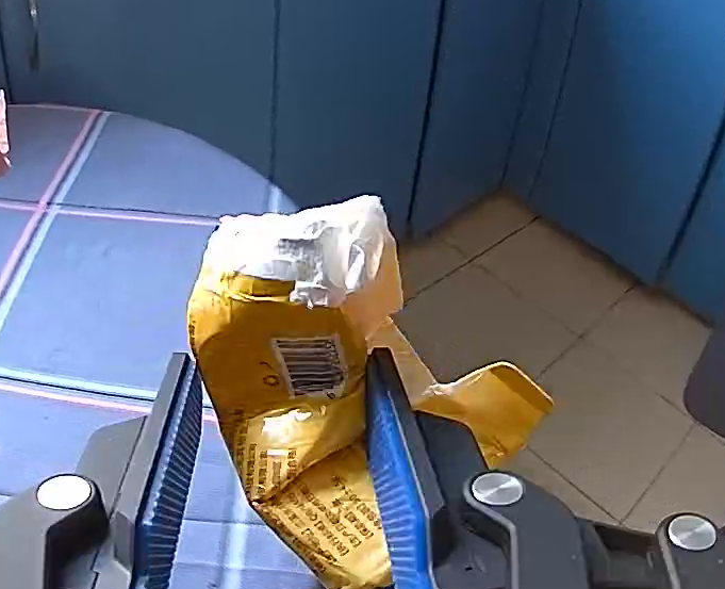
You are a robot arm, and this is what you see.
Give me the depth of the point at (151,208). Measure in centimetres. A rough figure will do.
45 centimetres
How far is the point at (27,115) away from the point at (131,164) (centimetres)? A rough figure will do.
14 centimetres
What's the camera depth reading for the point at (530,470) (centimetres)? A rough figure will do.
104 centimetres
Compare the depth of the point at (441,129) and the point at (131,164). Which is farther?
The point at (441,129)
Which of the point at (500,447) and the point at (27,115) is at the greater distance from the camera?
The point at (27,115)
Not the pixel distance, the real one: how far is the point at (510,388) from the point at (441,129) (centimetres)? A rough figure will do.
117 centimetres
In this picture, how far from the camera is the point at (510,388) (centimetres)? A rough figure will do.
14 centimetres
